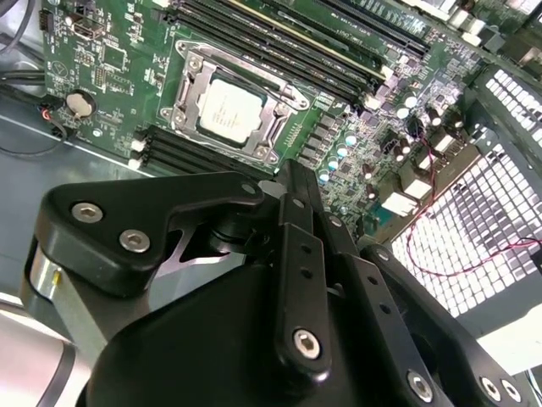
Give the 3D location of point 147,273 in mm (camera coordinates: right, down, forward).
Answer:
(-26, 16, 72)

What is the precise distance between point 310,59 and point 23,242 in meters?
0.23

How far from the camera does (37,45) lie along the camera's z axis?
26.2 cm

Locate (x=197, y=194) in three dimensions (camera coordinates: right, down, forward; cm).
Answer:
(-2.1, -0.2, 10.0)

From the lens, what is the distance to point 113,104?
0.27 m

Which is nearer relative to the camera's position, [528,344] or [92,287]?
[92,287]

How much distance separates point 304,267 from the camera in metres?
0.09

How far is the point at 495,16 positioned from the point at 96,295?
25.2 centimetres

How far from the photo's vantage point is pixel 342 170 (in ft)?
0.93

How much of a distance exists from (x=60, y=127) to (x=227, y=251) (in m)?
0.24

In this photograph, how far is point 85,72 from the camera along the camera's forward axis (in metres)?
0.26

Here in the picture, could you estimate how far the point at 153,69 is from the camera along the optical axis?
0.25 metres

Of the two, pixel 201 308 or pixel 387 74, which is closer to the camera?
pixel 201 308

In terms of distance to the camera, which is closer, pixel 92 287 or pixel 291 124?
pixel 92 287

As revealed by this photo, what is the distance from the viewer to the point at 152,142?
0.931ft

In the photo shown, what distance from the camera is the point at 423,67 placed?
224 mm

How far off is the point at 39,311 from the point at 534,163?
0.21 metres
